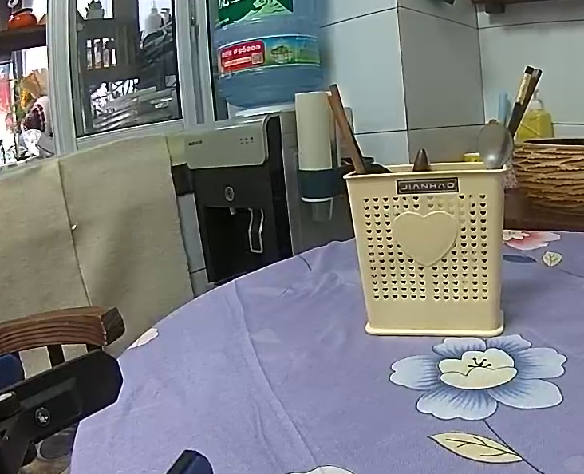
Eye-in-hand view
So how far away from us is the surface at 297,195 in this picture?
Around 108.8 cm

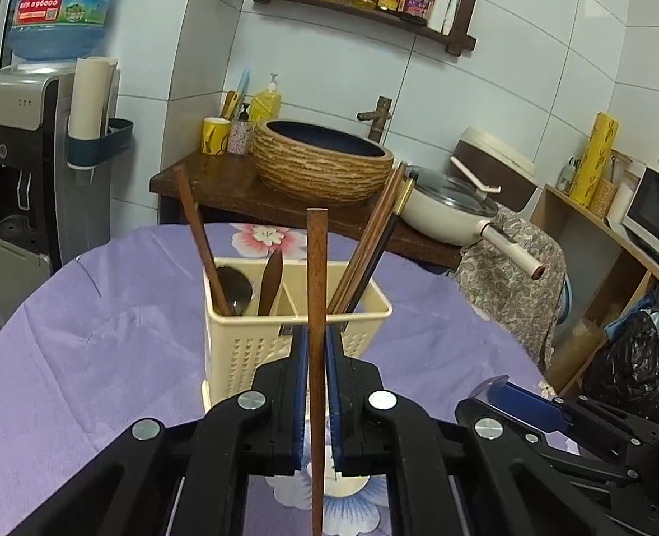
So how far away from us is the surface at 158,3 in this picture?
Around 55.5 cm

